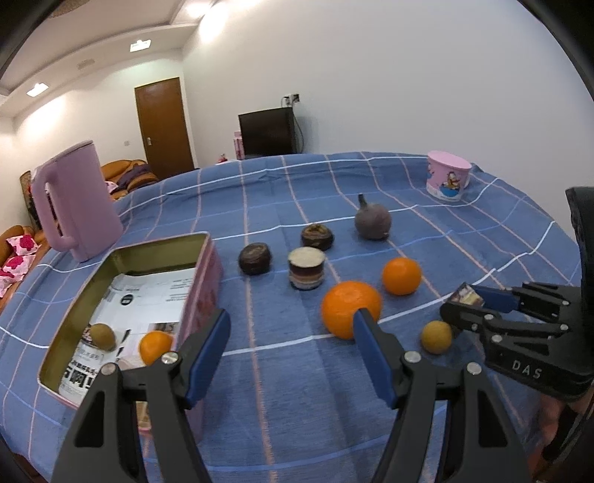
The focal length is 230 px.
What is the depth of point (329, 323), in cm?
16.1
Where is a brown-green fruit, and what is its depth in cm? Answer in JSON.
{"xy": [372, 219], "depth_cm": 25.8}
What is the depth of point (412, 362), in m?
0.07
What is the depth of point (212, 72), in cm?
216.5
